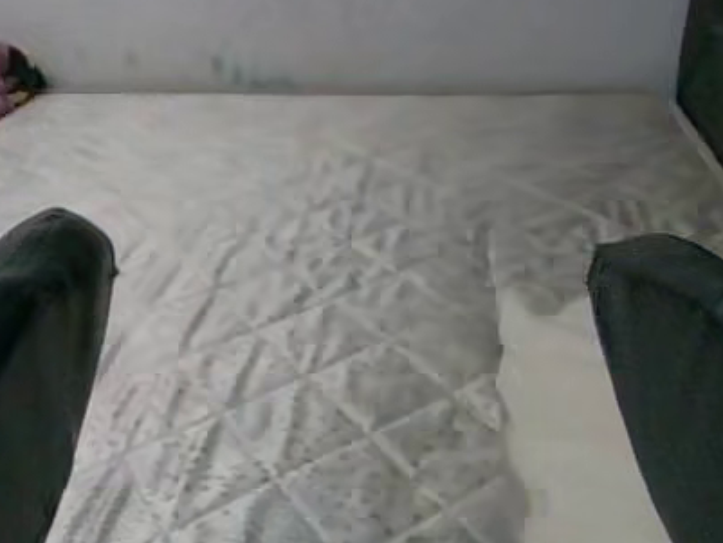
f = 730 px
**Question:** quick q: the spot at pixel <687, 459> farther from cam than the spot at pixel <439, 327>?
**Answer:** No.

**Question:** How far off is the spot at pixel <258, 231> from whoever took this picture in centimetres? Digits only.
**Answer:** 98.6

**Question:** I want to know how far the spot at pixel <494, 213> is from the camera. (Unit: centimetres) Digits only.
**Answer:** 100.3

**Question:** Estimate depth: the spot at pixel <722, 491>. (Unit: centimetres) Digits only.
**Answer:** 8.0

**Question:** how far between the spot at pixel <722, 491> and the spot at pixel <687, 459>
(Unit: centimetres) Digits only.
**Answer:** 0.6

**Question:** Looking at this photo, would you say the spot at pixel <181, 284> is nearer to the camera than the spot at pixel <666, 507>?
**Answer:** No.

